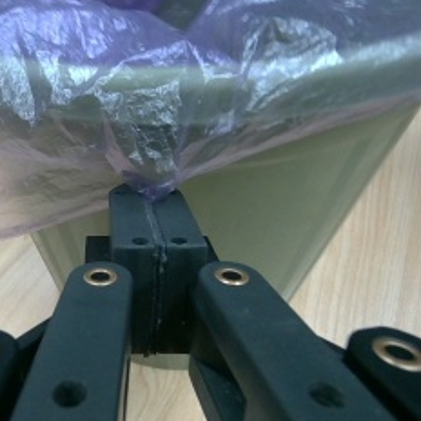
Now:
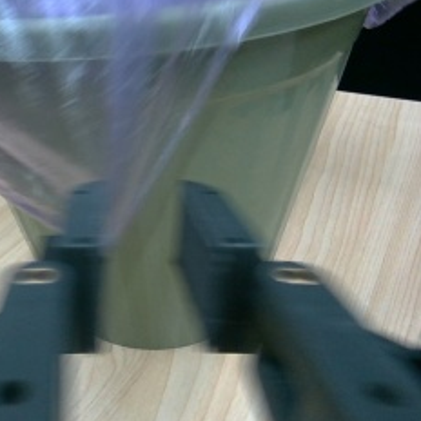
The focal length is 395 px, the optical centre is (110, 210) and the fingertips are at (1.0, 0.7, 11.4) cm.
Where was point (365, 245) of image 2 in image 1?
[386, 243]
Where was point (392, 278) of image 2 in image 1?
[417, 279]
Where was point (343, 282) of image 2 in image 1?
[369, 285]
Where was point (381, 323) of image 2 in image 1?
[412, 328]
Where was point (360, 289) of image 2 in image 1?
[386, 292]
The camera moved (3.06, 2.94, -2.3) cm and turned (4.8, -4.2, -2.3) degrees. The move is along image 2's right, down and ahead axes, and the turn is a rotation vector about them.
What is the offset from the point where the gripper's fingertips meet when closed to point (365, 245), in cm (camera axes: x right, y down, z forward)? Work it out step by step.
In image 1: (386, 243)
Lens distortion: small
Without the rotation = (386, 243) rotated by (-4.8, 4.2, 2.3) degrees = (433, 292)
Disparity in x = 433 − 365 = 68 px
Pixels from centre = 433 − 110 = 323 px
Depth = (focal length × move right − pixels from centre × move ahead) ÷ disparity = (395 × 3.06 − 323 × (-2.3)) ÷ 68 = (1208.7 − (-742.9)) ÷ 68 = 1951.6 ÷ 68 = 28.7 cm
Right of the camera ≈ 18.7 cm
Down from the camera ≈ 2.6 cm
From the fingertips = (right, down, depth) − fingertips = (18.7, 2.6, 28.7) − (1.0, 0.7, 11.4) = (17.7, 1.9, 17.3) cm
Between the fingers? no
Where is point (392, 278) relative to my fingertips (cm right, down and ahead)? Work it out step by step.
In image 1: (417, 279)
Lens distortion: small
Without the rotation = (417, 279) rotated by (-4.8, 4.2, 2.3) degrees = (469, 333)
Disparity in x = 469 − 392 = 77 px
Pixels from centre = 469 − 110 = 359 px
Depth = (focal length × move right − pixels from centre × move ahead) ÷ disparity = (395 × 3.06 − 359 × (-2.3)) ÷ 77 = (1208.7 − (-825.7)) ÷ 77 = 2034.4 ÷ 77 = 26.4 cm
Right of the camera ≈ 19.0 cm
Down from the camera ≈ 4.6 cm
From the fingertips = (right, down, depth) − fingertips = (19.0, 4.6, 26.4) − (1.0, 0.7, 11.4) = (18.0, 3.9, 15.0) cm
Between the fingers? no
